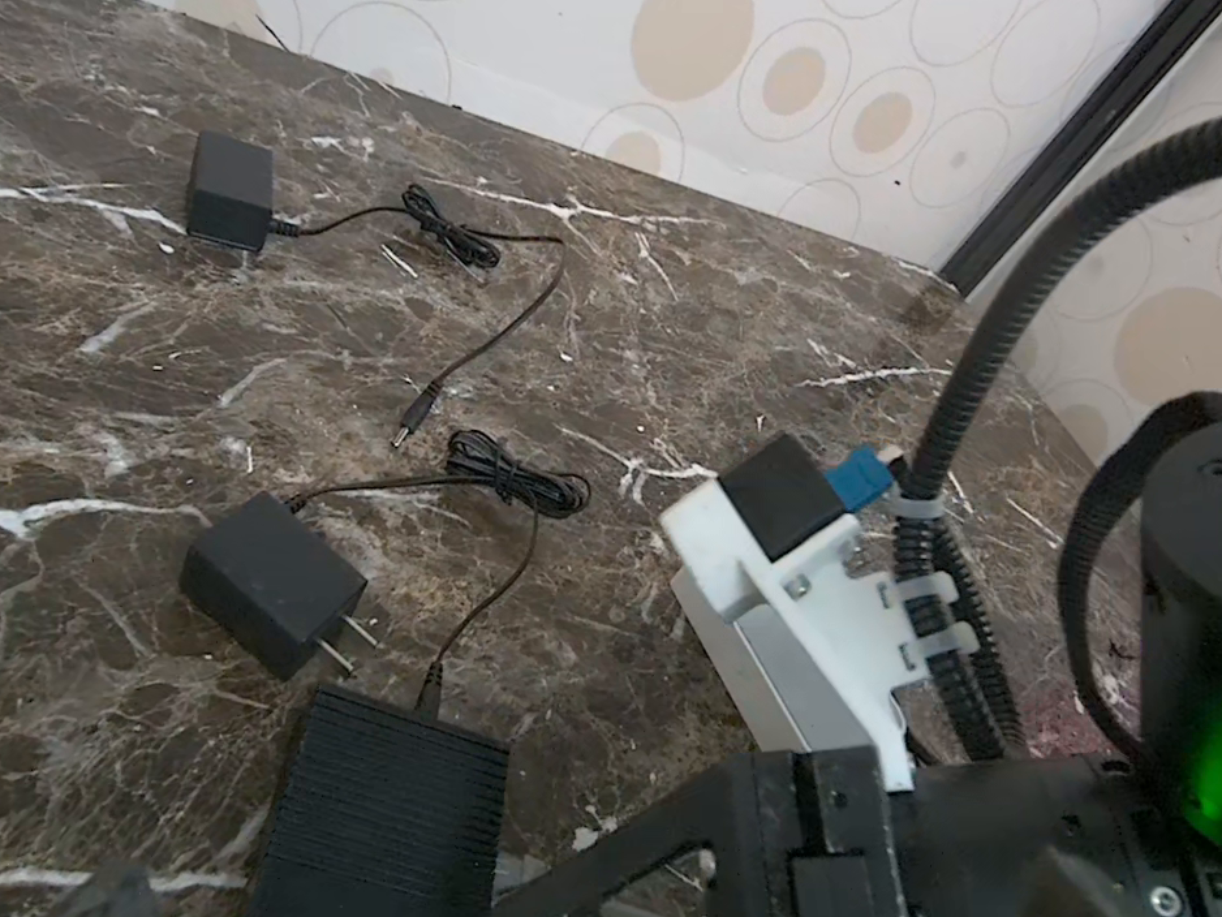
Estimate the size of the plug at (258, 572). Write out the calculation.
Physical size ≈ 5.2 cm
Opposite edges: (210, 528), (328, 636)
Size in the image = √((328 - 210)² + (636 - 528)²) = 160 px
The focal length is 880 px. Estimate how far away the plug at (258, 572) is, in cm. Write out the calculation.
Depth = focal length × physical size / size in the image = 880 × 5.2 / 160 = 28.6 cm
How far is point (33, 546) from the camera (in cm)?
28.3
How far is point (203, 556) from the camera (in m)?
0.285
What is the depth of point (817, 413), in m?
0.588
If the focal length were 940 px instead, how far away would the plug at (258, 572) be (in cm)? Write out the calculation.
Depth = focal length × physical size / size in the image = 940 × 5.2 / 160 = 30.6 cm
